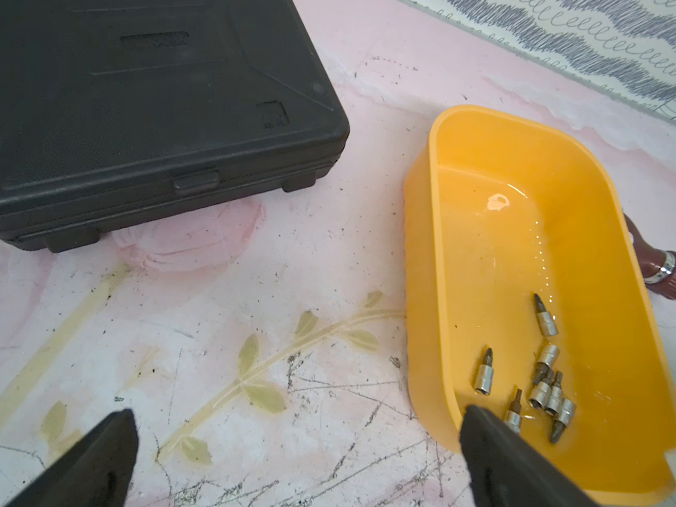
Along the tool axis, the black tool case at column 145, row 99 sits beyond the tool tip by 0.162 m.
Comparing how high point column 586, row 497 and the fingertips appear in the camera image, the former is lower.
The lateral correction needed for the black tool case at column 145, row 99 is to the left.
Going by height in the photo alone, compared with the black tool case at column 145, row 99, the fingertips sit lower.
